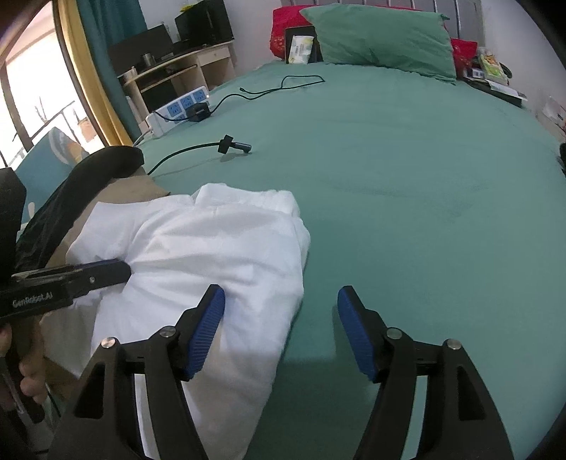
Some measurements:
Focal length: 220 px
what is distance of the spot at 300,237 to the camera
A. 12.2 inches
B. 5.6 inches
B
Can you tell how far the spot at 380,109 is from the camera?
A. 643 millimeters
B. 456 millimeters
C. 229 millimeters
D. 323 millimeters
D
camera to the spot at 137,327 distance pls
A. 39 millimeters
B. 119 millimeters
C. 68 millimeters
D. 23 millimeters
B
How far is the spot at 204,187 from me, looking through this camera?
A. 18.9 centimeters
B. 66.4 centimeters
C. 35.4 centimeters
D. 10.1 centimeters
A
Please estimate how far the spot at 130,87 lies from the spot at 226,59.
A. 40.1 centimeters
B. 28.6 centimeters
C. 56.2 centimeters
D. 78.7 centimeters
D
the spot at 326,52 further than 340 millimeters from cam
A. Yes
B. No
A
